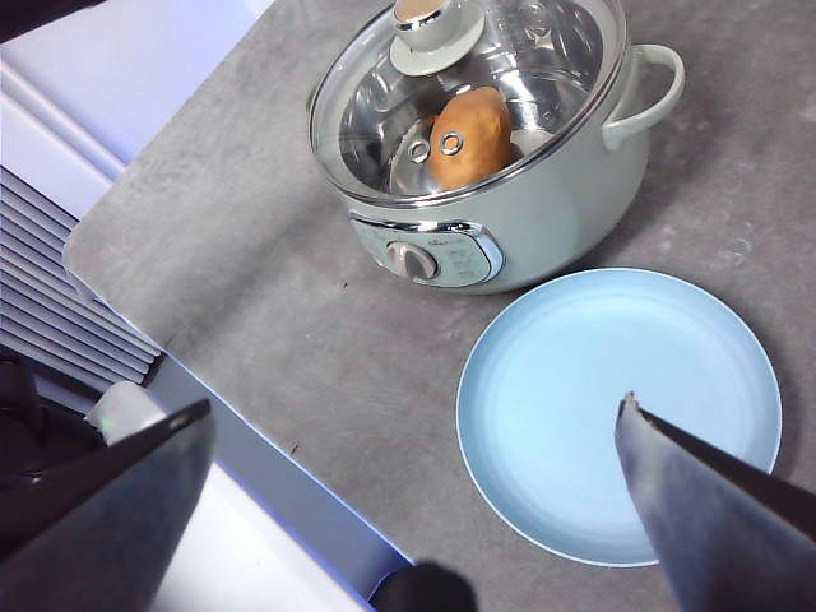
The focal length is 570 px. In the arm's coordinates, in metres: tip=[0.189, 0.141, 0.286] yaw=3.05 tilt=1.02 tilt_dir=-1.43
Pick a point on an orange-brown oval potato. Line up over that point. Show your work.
Orange-brown oval potato: at (477, 114)
Where the gripper would land: (576, 597)
Gap right in the picture ≈ -0.010 m
Gap up in the picture ≈ 0.310 m
Picture right, in the arm's axes = (cos(yaw), sin(yaw)) = (cos(3.05), sin(3.05)) = (-0.996, 0.091)
Picture up, in the arm's axes = (-sin(yaw), cos(yaw)) = (-0.091, -0.996)
Move = gap right × picture right + gap up × picture up = -0.010 × (-0.996, 0.091) + 0.310 × (-0.091, -0.996) = (-0.018, -0.310) m
Target = tip + move = (0.189, 0.141) + (-0.018, -0.310) = (0.171, -0.169) m
Length of the move = √((-0.018)² + (-0.310)²) = 0.311 m
Lined up before the move (within 0.02 m)? 0.311 ≥ 0.02, so no
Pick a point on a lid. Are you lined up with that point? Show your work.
Lid: at (528, 66)
Where the gripper would land: (576, 597)
Gap right in the picture ≈ 0.031 m (measured in the arm's xy plane; from this camera angle, the point appears left of the landing spot)
Gap up in the picture ≈ 0.393 m
Picture right, in the arm's axes = (cos(yaw), sin(yaw)) = (cos(3.05), sin(3.05)) = (-0.996, 0.091)
Picture up, in the arm's axes = (-sin(yaw), cos(yaw)) = (-0.091, -0.996)
Move = gap right × picture right + gap up × picture up = 0.031 × (-0.996, 0.091) + 0.393 × (-0.091, -0.996) = (-0.067, -0.389) m
Target = tip + move = (0.189, 0.141) + (-0.067, -0.389) = (0.122, -0.248) m
Length of the move = √((-0.067)² + (-0.389)²) = 0.395 m
Lined up (within 0.02 m)? 0.395 ≥ 0.02, so no
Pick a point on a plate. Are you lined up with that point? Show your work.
Plate: at (593, 337)
Where the gripper would land: (576, 597)
Gap right in the picture ≈ 0.039 m
Gap up in the picture ≈ 0.165 m
Picture right, in the arm's axes = (cos(yaw), sin(yaw)) = (cos(3.05), sin(3.05)) = (-0.996, 0.091)
Picture up, in the arm's axes = (-sin(yaw), cos(yaw)) = (-0.091, -0.996)
Move = gap right × picture right + gap up × picture up = 0.039 × (-0.996, 0.091) + 0.165 × (-0.091, -0.996) = (-0.054, -0.161) m
Target = tip + move = (0.189, 0.141) + (-0.054, -0.161) = (0.135, -0.020) m
Length of the move = √((-0.054)² + (-0.161)²) = 0.170 m
Lined up (within 0.02 m)? 0.170 ≥ 0.02, so no
